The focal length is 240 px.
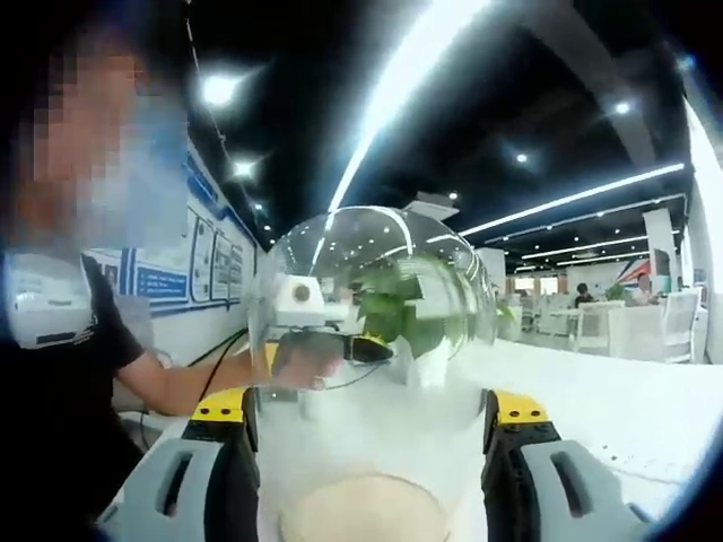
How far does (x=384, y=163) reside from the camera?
3.037m

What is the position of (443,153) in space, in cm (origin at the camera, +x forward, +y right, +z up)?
(267.2, 92.9, 160.5)

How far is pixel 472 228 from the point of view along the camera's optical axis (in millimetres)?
4577

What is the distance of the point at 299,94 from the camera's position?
1813 mm

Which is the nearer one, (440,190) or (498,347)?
(498,347)

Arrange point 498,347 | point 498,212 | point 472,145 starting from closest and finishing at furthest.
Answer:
point 498,347 → point 472,145 → point 498,212

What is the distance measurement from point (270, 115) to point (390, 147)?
5.016ft

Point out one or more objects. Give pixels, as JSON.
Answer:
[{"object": "white table", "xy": [633, 408]}, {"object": "potted plant", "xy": [395, 309]}, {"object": "clear glass dome cover", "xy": [373, 271]}, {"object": "person", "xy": [57, 384]}]

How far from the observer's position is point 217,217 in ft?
10.368

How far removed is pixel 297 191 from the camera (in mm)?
3755

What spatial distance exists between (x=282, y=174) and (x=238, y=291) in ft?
8.708

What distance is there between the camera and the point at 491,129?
2.081 metres

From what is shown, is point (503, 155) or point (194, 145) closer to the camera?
point (194, 145)

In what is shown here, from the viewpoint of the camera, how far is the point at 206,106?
159.0cm

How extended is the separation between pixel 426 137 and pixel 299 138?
1.542 meters

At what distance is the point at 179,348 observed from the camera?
1862mm

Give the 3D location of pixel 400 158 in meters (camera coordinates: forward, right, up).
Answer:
(2.902, 0.394, 1.596)

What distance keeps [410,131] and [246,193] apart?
3.040m
